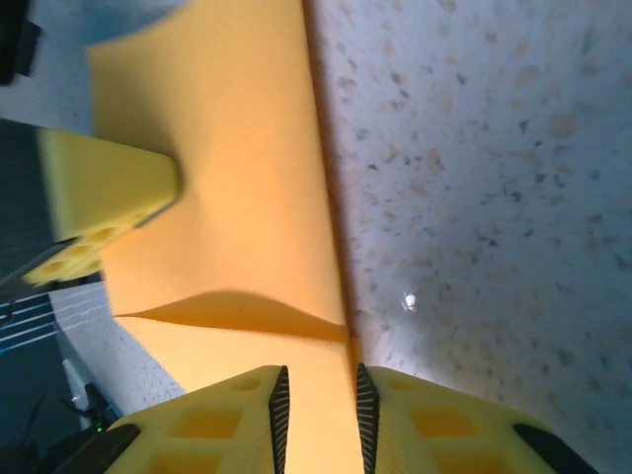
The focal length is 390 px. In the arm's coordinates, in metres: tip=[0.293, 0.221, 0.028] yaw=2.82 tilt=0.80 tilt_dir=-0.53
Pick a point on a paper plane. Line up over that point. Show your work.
Paper plane: pixel (227, 178)
Going straight down, the gripper lands at: (378, 347)
Gap right in the picture ≈ -0.055 m
Gap up in the picture ≈ 0.043 m
Picture right, in the arm's axes = (cos(yaw), sin(yaw)) = (cos(2.82), sin(2.82)) = (-0.949, 0.316)
Picture up, in the arm's axes = (-sin(yaw), cos(yaw)) = (-0.316, -0.949)
Move = gap right · picture right + gap up · picture up = -0.055 · (-0.949, 0.316) + 0.043 · (-0.316, -0.949) = (0.039, -0.058) m
New position = tip + move = (0.293, 0.221) + (0.039, -0.058) = (0.332, 0.163) m
Length of the move = √(0.039² + (-0.058)²) = 0.070 m
Lined up already (within 0.02 m)? 0.070 ≥ 0.02, so no
